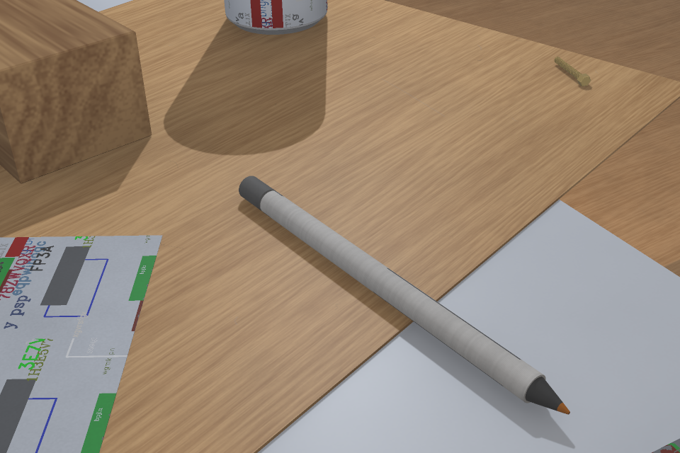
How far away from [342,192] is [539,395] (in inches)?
4.57

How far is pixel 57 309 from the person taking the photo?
0.247 metres

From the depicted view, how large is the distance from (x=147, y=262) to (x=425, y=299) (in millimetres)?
90

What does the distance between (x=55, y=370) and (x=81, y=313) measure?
23 mm

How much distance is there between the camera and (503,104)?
1.164 ft

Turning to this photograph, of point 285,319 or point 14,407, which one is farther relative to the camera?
point 285,319

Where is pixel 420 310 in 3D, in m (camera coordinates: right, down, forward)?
(0.022, 0.023, 0.234)

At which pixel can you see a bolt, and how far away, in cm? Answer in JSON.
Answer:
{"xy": [580, 77], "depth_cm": 36.7}

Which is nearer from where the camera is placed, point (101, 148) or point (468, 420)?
point (468, 420)

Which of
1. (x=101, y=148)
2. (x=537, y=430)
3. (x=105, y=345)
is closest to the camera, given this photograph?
(x=537, y=430)

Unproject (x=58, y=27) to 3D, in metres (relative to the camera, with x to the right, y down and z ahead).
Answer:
(-0.105, -0.074, 0.314)

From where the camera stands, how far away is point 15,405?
0.216m

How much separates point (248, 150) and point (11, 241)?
0.094 m

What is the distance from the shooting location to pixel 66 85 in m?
0.301

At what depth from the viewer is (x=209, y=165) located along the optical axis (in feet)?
1.037

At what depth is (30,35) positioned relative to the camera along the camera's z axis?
308mm

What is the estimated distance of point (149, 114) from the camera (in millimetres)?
352

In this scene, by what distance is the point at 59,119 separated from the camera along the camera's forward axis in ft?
1.002
